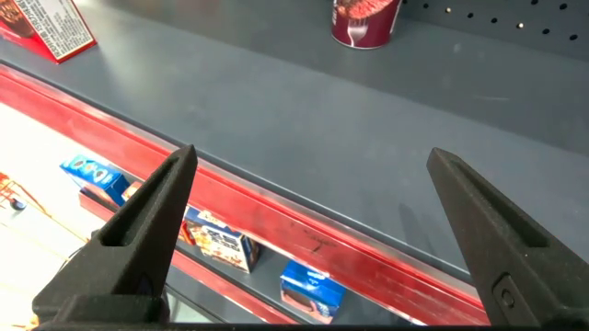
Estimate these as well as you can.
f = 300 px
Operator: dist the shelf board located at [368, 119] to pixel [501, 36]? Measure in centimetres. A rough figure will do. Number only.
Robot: 22
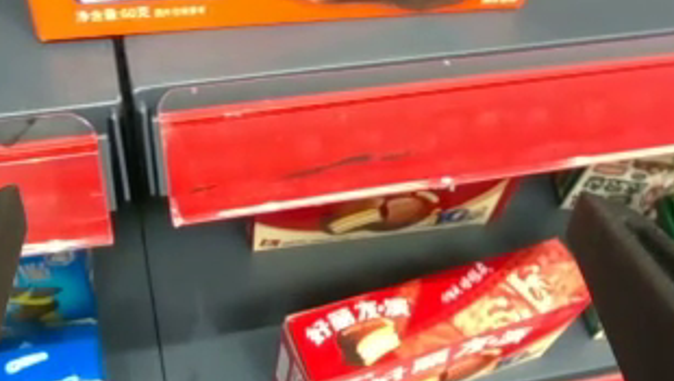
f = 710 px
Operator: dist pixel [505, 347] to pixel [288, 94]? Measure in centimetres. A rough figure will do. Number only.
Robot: 41
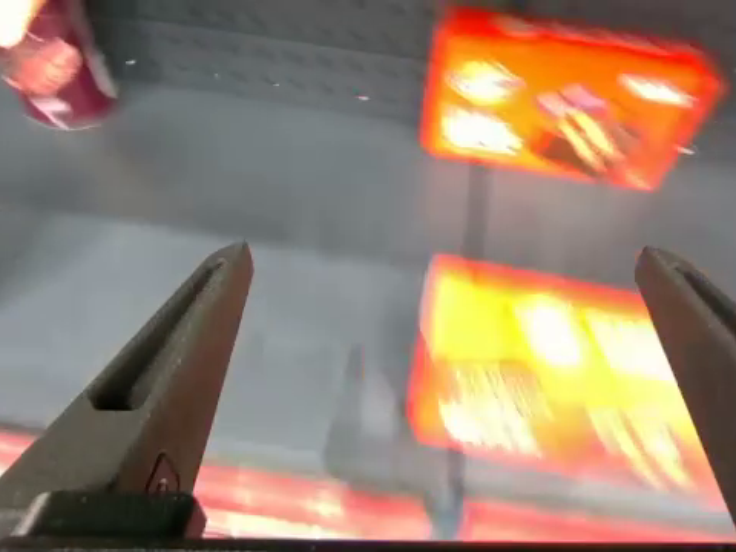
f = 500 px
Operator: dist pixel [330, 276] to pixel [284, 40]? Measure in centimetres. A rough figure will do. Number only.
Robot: 19
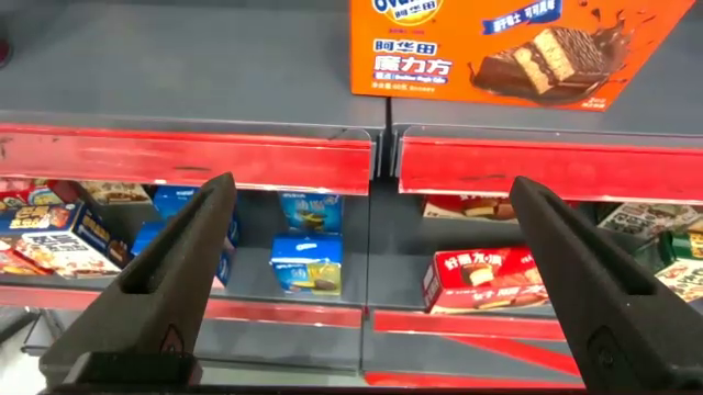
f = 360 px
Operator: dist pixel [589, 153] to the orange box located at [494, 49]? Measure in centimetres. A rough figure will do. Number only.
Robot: 10
